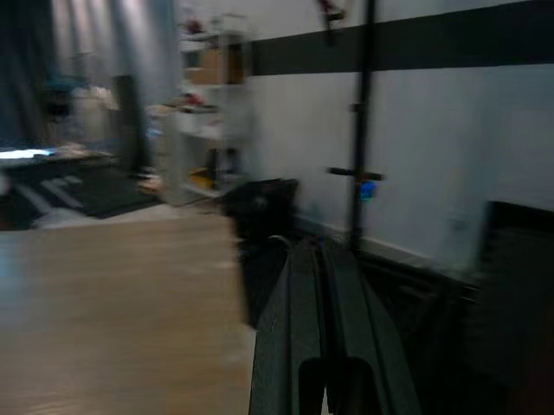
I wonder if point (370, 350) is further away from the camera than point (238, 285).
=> nope
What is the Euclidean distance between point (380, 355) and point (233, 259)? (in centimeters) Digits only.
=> 49.8
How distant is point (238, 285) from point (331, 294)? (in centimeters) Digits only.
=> 41.9
